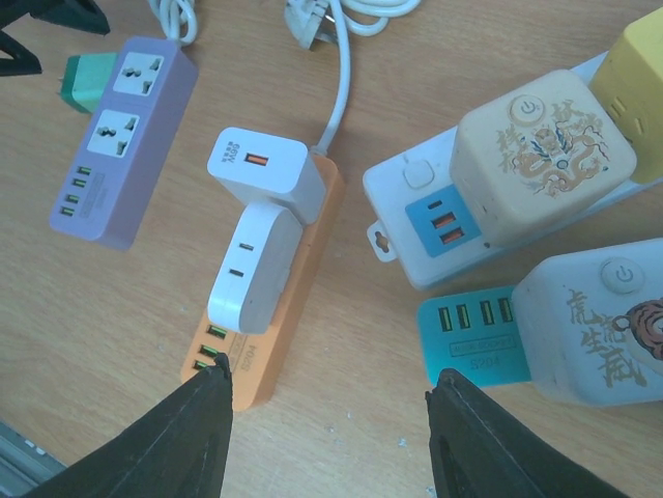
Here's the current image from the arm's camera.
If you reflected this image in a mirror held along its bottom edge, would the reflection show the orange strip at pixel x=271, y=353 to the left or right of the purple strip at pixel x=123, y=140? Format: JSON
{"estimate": "right"}
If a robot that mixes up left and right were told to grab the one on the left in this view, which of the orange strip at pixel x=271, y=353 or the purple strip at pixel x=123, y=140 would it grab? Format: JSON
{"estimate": "the orange strip"}
